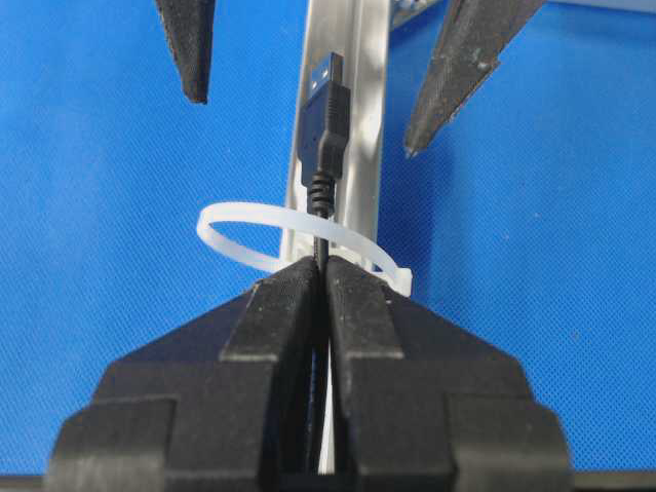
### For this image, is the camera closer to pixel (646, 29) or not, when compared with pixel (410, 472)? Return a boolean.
false

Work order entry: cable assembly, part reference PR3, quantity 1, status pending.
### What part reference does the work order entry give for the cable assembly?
PR3

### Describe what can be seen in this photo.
A black cable with a USB connector lies along a pale, shiny metal-like strip, with a translucent white band looping around it. Dark gripper parts come in from the top and bottom of the view. Behind everything is a textured blue surface.

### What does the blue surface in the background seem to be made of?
Woven fabric

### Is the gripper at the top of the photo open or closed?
Open

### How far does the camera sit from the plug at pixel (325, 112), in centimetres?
16.6 cm

